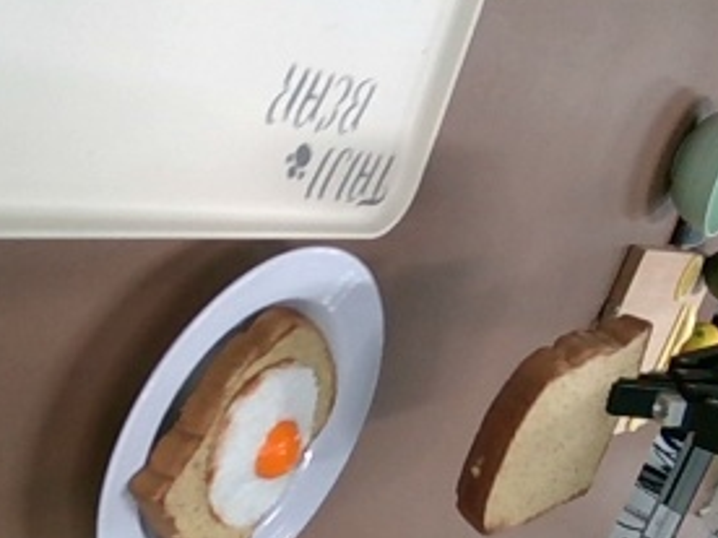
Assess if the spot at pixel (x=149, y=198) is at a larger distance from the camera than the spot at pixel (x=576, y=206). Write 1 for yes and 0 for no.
0
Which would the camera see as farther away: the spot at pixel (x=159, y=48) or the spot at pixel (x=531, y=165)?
The spot at pixel (x=531, y=165).
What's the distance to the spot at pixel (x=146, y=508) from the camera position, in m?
0.464 m.
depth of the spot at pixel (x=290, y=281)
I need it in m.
0.510 m.
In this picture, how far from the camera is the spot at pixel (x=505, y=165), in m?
0.723 m.
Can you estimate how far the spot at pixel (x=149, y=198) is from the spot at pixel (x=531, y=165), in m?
0.391 m.
